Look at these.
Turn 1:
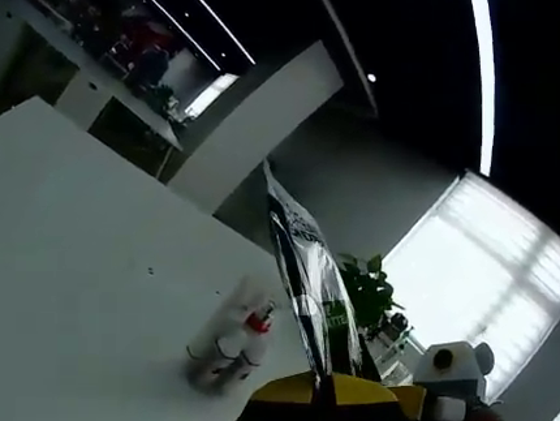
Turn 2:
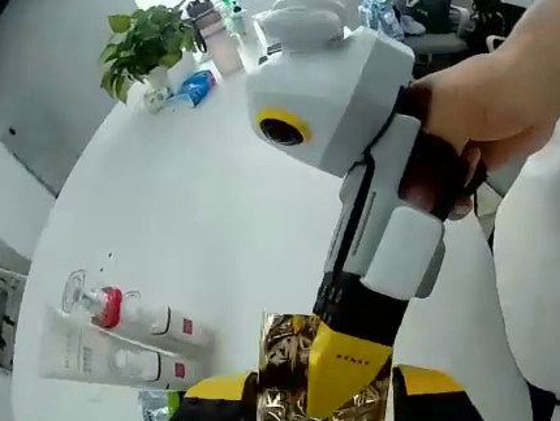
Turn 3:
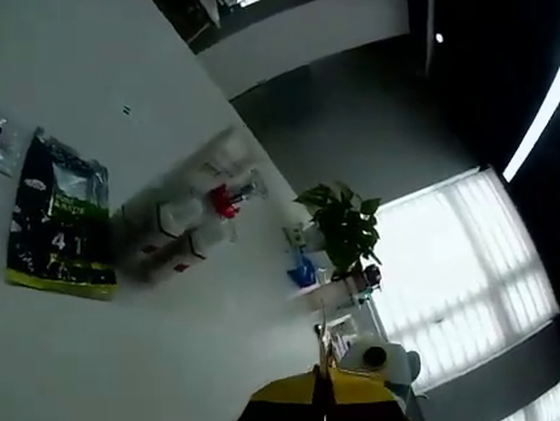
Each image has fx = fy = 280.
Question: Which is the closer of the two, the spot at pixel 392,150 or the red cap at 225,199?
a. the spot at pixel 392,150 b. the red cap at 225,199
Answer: b.

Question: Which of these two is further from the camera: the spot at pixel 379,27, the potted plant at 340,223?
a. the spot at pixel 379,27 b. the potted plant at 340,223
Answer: a.

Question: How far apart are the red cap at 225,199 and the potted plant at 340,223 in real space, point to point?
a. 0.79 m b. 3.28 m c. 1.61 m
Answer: a.

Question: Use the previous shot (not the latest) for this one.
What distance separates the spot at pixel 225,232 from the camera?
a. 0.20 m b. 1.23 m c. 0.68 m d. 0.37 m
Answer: d.

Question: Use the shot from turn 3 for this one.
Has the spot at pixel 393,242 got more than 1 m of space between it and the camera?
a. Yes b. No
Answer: a.

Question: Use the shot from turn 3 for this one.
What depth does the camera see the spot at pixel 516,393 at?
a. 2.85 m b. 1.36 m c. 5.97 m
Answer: b.

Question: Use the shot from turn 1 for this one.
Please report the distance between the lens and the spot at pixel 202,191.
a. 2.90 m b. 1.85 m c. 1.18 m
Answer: a.

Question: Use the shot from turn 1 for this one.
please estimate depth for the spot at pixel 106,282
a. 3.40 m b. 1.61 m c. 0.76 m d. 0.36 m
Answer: d.

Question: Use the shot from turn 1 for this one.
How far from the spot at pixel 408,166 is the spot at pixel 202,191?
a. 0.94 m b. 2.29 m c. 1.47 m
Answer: b.

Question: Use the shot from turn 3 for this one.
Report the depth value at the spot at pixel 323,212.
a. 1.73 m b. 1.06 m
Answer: b.

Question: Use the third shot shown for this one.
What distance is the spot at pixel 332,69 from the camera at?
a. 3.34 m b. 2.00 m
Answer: a.

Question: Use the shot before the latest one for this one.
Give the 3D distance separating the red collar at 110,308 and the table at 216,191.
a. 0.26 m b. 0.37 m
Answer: a.

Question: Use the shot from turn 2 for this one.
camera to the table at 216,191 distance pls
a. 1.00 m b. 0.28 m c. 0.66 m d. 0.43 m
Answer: d.

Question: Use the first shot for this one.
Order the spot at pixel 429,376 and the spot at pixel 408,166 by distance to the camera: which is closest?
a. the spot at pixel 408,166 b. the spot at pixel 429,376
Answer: b.

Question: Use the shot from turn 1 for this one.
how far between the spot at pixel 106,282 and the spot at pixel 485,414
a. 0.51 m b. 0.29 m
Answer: a.

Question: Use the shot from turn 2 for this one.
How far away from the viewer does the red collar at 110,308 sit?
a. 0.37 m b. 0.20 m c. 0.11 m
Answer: b.

